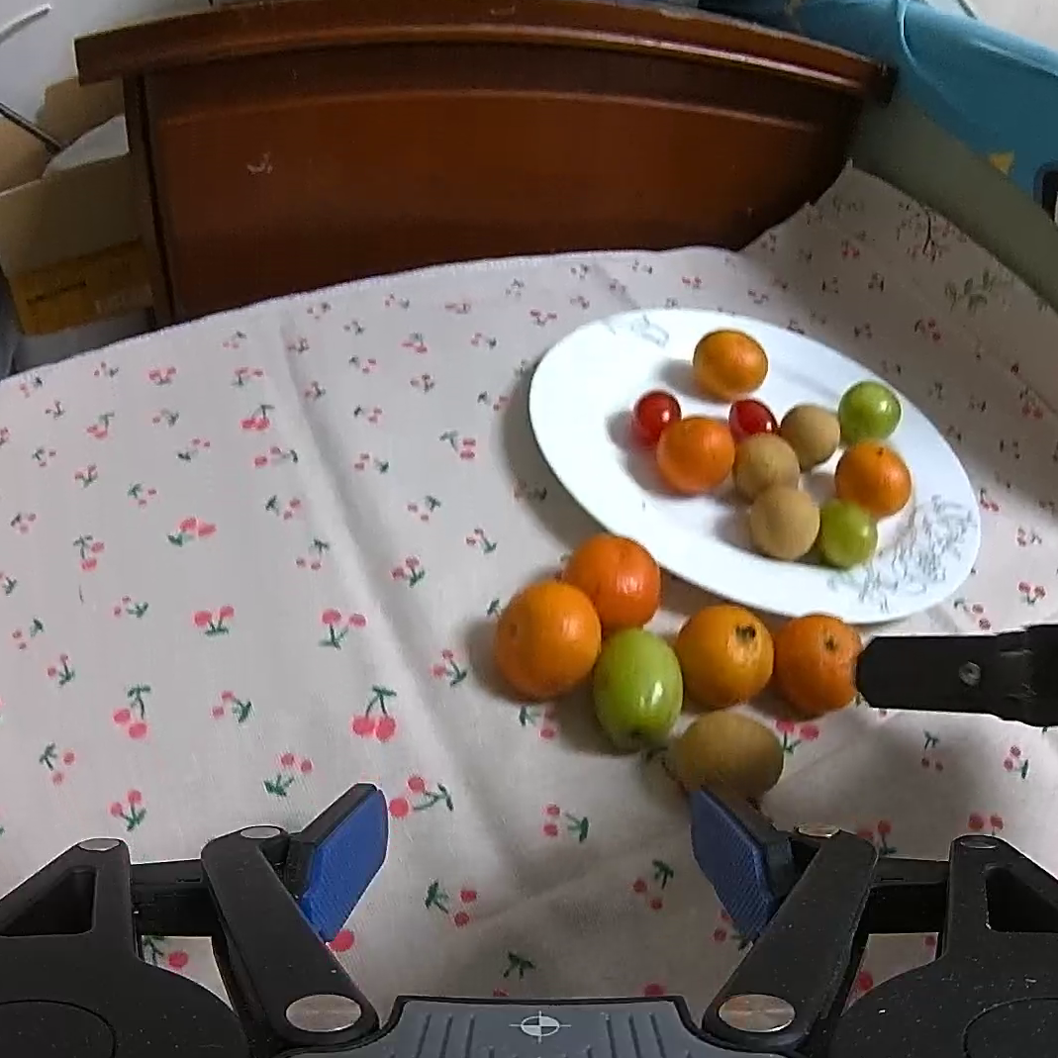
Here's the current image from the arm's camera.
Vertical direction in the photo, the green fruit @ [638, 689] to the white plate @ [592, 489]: up.
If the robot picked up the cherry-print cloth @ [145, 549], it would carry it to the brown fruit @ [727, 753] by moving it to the right in the frame.
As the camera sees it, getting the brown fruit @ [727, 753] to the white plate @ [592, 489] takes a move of 3.2 cm left, 8.3 cm up and 6.8 cm forward.
